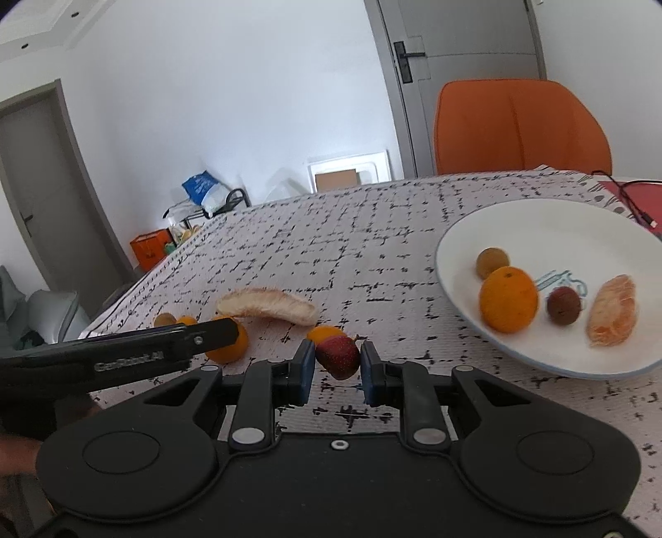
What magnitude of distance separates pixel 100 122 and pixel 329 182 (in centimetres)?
205.2

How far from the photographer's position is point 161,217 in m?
2.158

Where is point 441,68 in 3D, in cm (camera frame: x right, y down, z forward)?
(50.6, -102.4, 123.9)

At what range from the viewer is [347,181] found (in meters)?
1.665

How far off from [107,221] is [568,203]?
9.645 feet

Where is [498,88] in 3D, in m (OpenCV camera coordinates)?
(0.386, -0.449, 0.580)

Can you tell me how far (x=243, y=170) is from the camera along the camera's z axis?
1.816 m

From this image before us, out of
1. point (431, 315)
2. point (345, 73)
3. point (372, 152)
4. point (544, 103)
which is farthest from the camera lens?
point (372, 152)

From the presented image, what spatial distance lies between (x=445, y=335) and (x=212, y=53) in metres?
1.991

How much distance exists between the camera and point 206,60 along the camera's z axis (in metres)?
1.418

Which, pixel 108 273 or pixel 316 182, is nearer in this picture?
pixel 316 182

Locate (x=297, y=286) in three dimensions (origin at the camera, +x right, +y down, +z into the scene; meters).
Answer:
(-0.040, 0.012, 0.284)

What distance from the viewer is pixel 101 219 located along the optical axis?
2009 millimetres

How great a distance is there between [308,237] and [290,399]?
290 millimetres

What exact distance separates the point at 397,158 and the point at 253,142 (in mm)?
857

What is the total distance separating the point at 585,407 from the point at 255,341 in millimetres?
237

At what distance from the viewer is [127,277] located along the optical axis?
230.2cm

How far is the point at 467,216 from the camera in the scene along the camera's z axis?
0.807 feet

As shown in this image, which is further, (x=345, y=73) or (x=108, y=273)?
(x=108, y=273)

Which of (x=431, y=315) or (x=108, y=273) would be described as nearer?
(x=431, y=315)

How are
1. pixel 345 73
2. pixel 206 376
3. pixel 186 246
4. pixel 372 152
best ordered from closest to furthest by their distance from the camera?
pixel 206 376 < pixel 186 246 < pixel 345 73 < pixel 372 152

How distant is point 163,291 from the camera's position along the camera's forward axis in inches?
13.87

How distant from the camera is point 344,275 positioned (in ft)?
0.918
